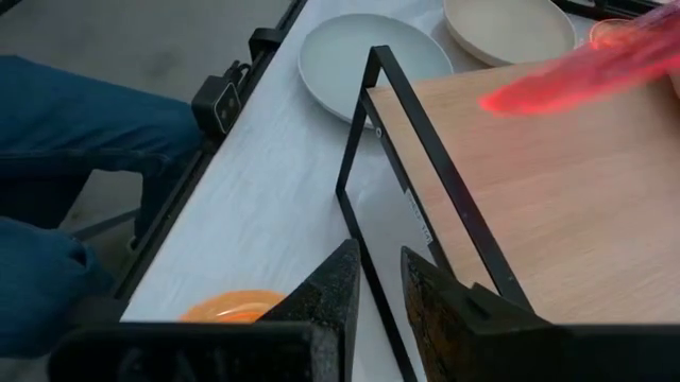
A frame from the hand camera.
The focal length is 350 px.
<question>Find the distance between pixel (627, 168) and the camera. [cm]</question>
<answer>Looking through the camera, pixel (627, 168) is about 22 cm away.</answer>
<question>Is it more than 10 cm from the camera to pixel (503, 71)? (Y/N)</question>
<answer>Y.</answer>
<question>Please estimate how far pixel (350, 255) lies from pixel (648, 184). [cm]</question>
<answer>The actual distance between pixel (350, 255) and pixel (648, 184) is close to 23 cm.</answer>
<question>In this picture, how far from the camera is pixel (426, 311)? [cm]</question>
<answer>The distance between the lens and pixel (426, 311) is 8 cm.</answer>
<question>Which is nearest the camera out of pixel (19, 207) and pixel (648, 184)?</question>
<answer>Of pixel (648, 184) and pixel (19, 207), the one nearer the lens is pixel (648, 184).</answer>
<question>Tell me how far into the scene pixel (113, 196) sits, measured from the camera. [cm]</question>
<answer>From where the picture was taken, pixel (113, 196) is about 113 cm away.</answer>
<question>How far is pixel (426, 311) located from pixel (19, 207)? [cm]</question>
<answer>distance from pixel (426, 311) to pixel (19, 207) is roughly 86 cm</answer>
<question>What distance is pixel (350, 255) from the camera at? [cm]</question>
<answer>Pixel (350, 255) appears at a camera distance of 9 cm.</answer>
